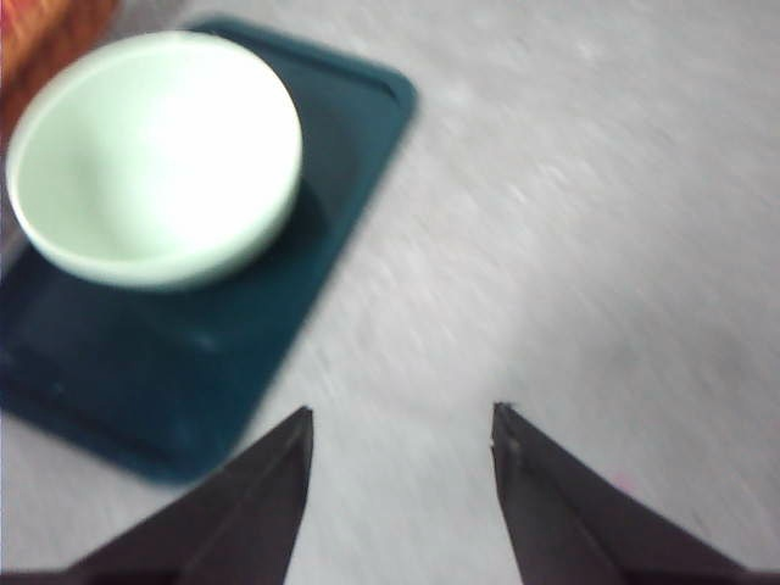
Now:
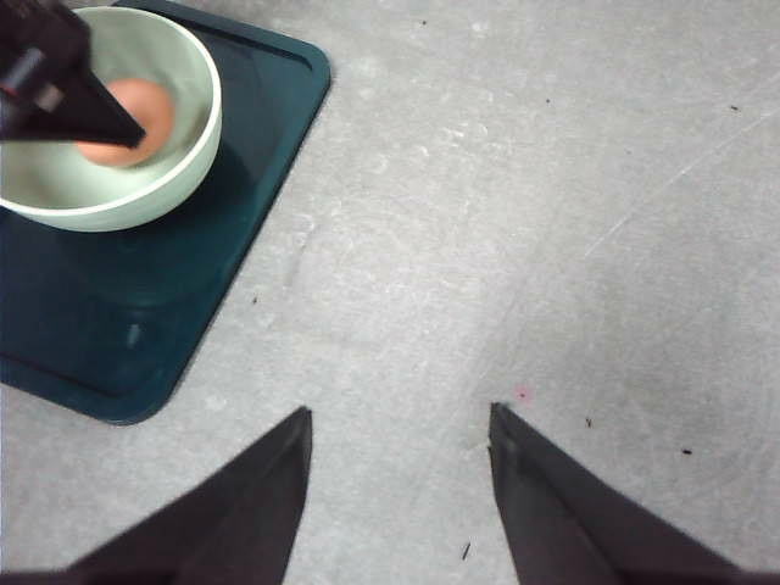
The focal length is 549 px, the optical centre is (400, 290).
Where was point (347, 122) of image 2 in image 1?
[432, 157]
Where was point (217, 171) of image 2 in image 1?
[291, 210]
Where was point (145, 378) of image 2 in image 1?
[203, 440]
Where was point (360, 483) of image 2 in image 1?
[429, 584]
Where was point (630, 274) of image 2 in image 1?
[765, 351]
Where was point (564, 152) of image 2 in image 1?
[686, 197]
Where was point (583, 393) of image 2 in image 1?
[702, 497]
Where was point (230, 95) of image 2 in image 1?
[311, 130]
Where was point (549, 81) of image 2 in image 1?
[668, 111]
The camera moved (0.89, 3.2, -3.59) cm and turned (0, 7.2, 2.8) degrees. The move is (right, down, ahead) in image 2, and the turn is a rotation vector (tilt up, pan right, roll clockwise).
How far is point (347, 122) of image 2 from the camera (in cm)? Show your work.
Same point in image 1: (432, 157)
Lens distortion: small
With the camera's turn undone = (432, 157) rotated by (0, -7.2, -2.8) degrees = (356, 157)
Parallax in y = 157 − 122 = 35 px
Pixels from centre = 157 − 290 = -133 px
Depth = (focal length × move down − pixels from centre × move ahead) ÷ parallax = (549 × 3.2 − (-133) × (-3.59)) ÷ 35 = (1756.8 − 477.47) ÷ 35 = 1279.33 ÷ 35 = 36.6 cm
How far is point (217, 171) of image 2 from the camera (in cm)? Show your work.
Same point in image 1: (291, 210)
Lens distortion: small
With the camera's turn undone = (291, 210) rotated by (0, -7.2, -2.8) degrees = (213, 215)
Parallax in y = 215 − 171 = 44 px
Pixels from centre = 215 − 290 = -75 px
Depth = (focal length × move down − pixels from centre × move ahead) ÷ parallax = (549 × 3.2 − (-75) × (-3.59)) ÷ 44 = (1756.8 − 269.25) ÷ 44 = 1487.55 ÷ 44 = 33.8 cm
